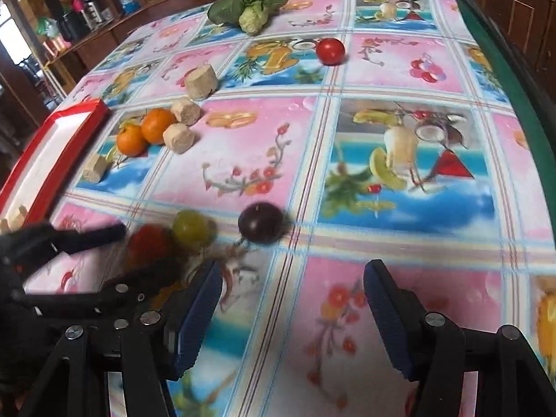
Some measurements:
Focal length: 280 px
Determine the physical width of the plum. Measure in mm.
28 mm
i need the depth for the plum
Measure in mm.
157 mm
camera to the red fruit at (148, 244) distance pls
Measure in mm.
160 mm
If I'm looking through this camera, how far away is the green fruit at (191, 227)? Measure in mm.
167 mm
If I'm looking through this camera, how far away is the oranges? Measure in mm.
235 mm
